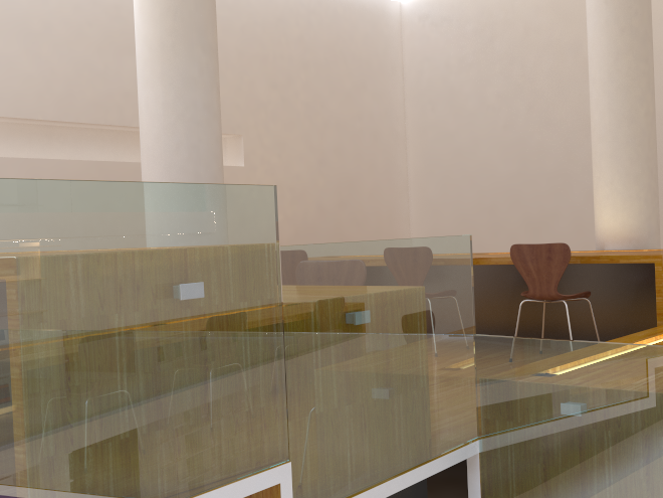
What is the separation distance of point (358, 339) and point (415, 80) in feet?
21.6

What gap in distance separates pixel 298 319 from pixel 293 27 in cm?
578

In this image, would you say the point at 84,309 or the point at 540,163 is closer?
the point at 84,309

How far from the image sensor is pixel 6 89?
593 centimetres

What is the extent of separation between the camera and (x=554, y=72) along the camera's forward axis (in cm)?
792

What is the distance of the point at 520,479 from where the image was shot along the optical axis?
320 cm

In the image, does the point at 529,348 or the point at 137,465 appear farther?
the point at 529,348

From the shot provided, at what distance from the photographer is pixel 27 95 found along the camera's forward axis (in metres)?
6.04

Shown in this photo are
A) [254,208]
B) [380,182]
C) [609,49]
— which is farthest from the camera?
[380,182]

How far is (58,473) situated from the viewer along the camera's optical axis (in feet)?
6.27

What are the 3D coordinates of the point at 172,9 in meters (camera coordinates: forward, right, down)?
(4.61, -0.81, -1.22)

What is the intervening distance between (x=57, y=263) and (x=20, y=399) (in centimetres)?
29

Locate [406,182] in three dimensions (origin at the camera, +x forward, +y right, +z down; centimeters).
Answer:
(906, 77, -68)

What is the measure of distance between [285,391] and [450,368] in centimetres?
90

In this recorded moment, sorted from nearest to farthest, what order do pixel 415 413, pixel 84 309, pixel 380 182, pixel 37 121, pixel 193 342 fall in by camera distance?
pixel 84 309
pixel 193 342
pixel 415 413
pixel 37 121
pixel 380 182

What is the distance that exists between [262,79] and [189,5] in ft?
9.79

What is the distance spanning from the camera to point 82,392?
6.44 feet

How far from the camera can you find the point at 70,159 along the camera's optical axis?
651cm

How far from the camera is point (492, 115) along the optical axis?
27.5ft

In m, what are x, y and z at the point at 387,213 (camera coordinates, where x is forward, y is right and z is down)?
(8.82, 0.55, -0.35)

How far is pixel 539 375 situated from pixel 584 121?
511 cm

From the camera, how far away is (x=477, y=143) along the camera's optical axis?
335 inches

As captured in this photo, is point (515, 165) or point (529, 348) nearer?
point (529, 348)
